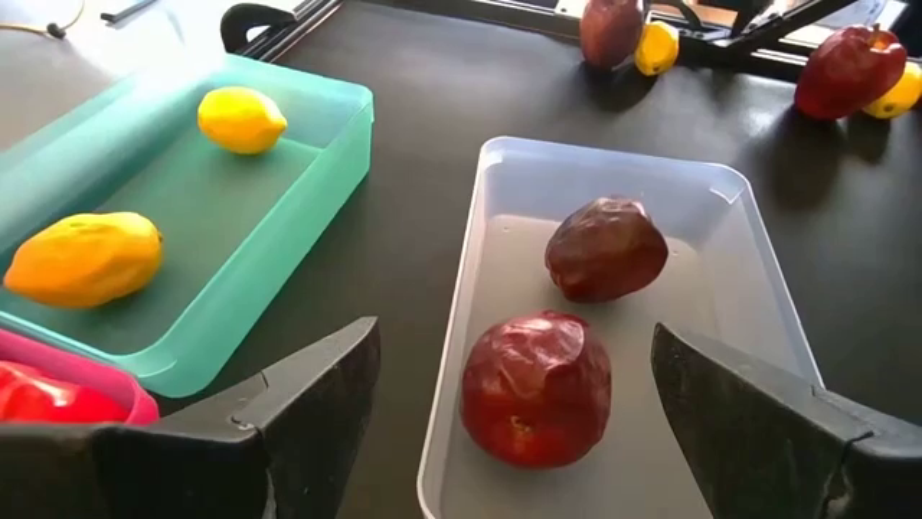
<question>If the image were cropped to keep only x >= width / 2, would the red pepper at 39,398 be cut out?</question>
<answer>yes</answer>
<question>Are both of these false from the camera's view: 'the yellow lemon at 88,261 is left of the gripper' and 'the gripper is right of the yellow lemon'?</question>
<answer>no</answer>
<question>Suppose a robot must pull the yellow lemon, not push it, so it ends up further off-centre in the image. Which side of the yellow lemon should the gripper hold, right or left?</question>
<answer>left</answer>
